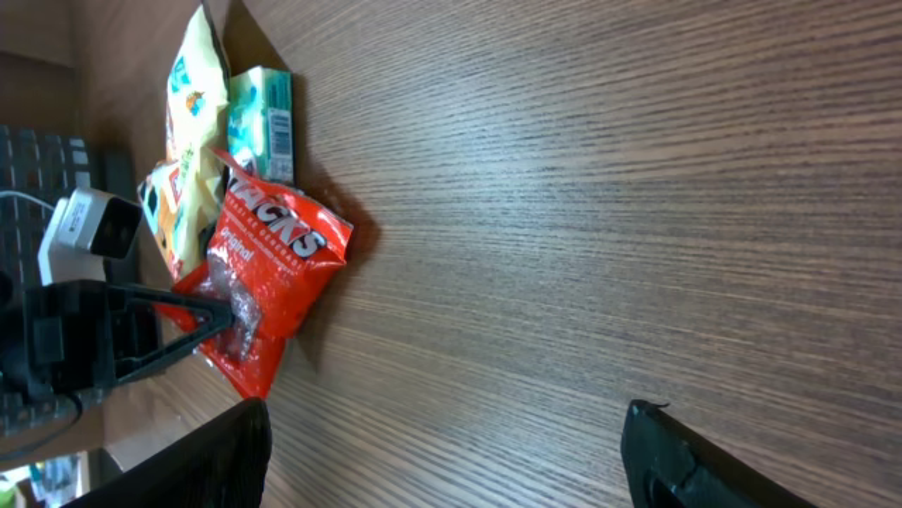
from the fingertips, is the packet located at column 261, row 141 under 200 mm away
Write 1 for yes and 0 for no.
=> 0
